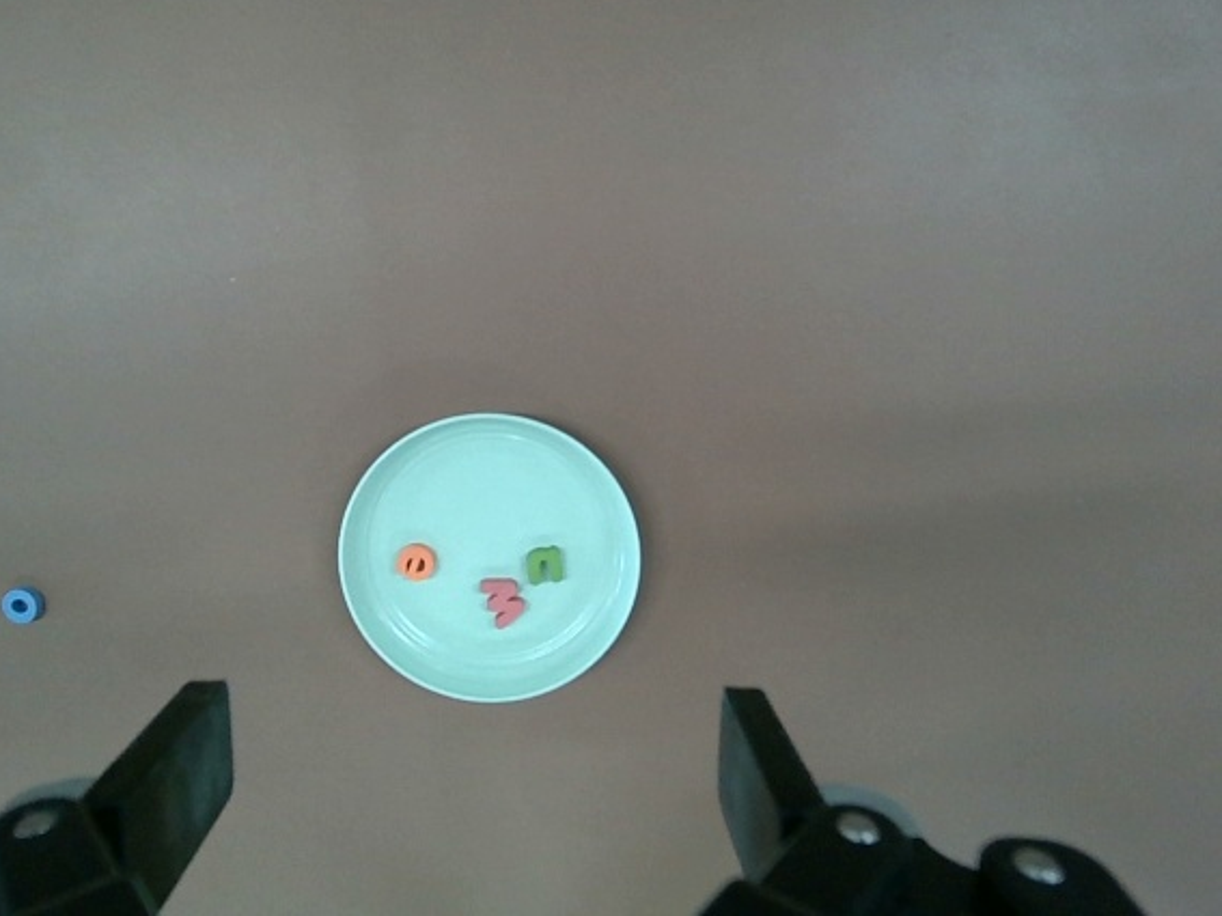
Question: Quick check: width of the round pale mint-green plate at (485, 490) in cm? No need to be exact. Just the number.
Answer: 20

